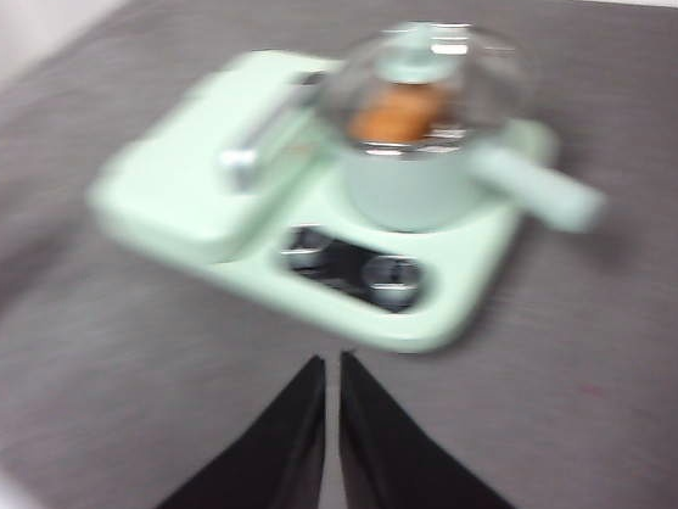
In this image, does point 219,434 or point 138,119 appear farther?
point 138,119

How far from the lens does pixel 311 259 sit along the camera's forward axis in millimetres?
434

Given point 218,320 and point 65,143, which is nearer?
point 218,320

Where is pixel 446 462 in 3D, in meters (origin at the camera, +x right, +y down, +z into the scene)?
(0.015, 0.030, 0.080)

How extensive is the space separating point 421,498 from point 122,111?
76.8 centimetres

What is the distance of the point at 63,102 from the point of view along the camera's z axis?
0.781 meters

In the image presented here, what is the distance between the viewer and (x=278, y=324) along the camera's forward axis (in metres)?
0.479

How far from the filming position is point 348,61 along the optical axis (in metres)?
0.444

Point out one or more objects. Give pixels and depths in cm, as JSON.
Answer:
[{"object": "orange-brown potato", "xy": [399, 113], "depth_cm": 41.6}]

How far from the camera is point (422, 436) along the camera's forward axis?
8.8 centimetres

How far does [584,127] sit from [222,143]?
367mm

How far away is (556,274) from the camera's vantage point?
1.521 feet

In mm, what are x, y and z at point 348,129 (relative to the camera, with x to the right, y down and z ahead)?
(8, -97, 423)

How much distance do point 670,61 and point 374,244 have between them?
424 mm

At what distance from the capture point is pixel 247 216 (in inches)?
17.79

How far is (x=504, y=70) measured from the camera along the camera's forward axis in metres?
0.415

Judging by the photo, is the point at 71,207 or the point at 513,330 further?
the point at 71,207

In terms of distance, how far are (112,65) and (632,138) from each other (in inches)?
28.08
